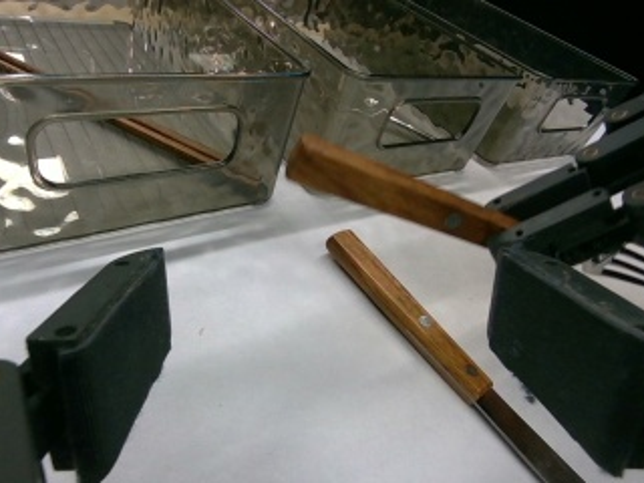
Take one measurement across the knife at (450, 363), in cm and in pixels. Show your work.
True size: about 1.4 cm
Edges: (440, 373), (464, 351)
Apparent size = sqrt((464 - 440)^2 + (373 - 351)^2) = 33 px
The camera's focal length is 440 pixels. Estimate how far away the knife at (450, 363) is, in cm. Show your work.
Distance = focal length * true size / apparent size = 440 * 1.4 / 33 = 18.7 cm
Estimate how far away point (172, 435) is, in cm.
14.2
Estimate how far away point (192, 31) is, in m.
0.29
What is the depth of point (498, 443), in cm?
17.0
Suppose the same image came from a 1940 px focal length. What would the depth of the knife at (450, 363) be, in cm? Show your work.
Distance = focal length * true size / apparent size = 1940 * 1.4 / 33 = 82.3 cm
